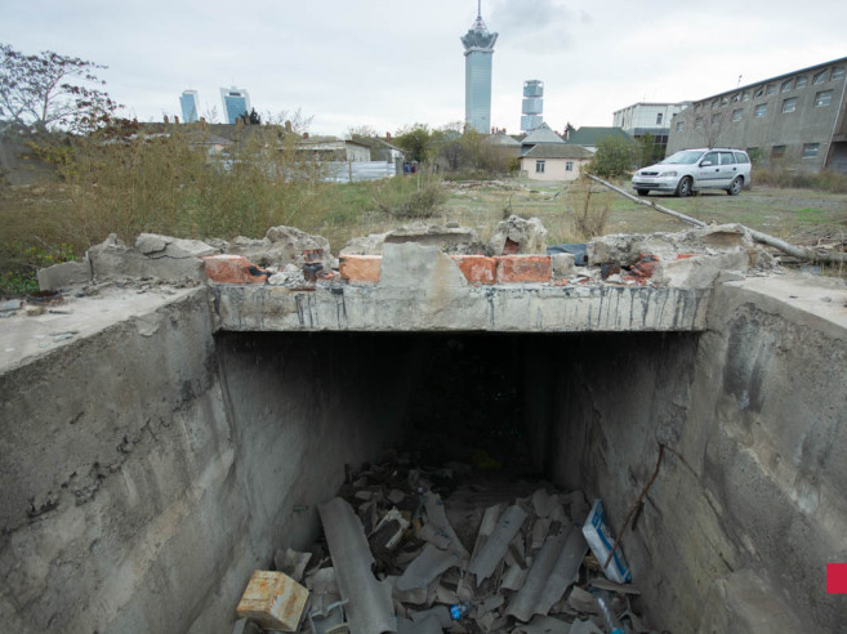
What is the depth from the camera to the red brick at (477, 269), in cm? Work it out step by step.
Edge pixels: (453, 259), (496, 259)
Actual size across the line of sight ≈ 24.9 cm
Size in pixels = 496 - 453 = 43 px
Focal length ≈ 430 px
Depth = focal length * actual size / size in pixels = 430 * 24.9 / 43 = 249.0 cm
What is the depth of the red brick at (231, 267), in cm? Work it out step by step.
Edge pixels: (203, 269), (269, 271)
Actual size across the line of sight ≈ 37.6 cm
Size in pixels = sqrt((269 - 203)^2 + (271 - 269)^2) = 66 px
Depth = focal length * actual size / size in pixels = 430 * 37.6 / 66 = 245.0 cm
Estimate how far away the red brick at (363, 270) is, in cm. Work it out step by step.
Edge pixels: (339, 269), (381, 269)
Actual size across the line of sight ≈ 24.0 cm
Size in pixels = 381 - 339 = 42 px
Depth = focal length * actual size / size in pixels = 430 * 24.0 / 42 = 245.7 cm
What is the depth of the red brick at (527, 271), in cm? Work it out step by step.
Edge pixels: (495, 270), (552, 269)
Actual size across the line of sight ≈ 32.7 cm
Size in pixels = sqrt((552 - 495)^2 + (270 - 269)^2) = 57 px
Depth = focal length * actual size / size in pixels = 430 * 32.7 / 57 = 246.7 cm
